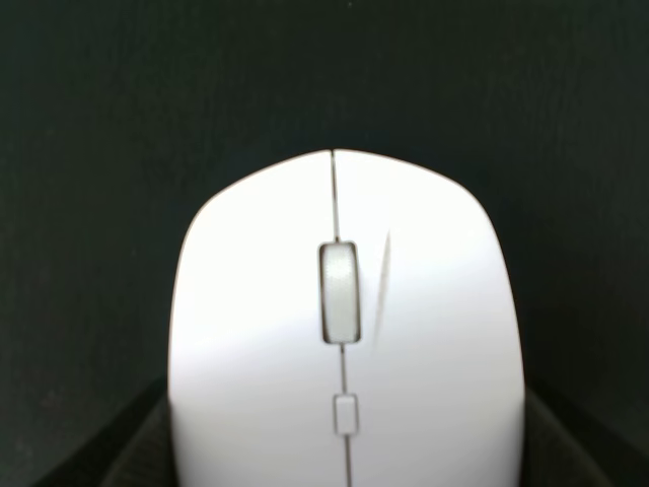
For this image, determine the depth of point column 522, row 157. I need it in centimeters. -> 14.0
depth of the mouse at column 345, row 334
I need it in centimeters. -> 10.4
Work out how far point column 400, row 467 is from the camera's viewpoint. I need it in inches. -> 4.0
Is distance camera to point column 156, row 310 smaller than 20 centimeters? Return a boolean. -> true
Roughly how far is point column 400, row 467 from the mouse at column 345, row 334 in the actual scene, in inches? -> 0.9
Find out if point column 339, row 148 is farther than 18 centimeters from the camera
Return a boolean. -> false
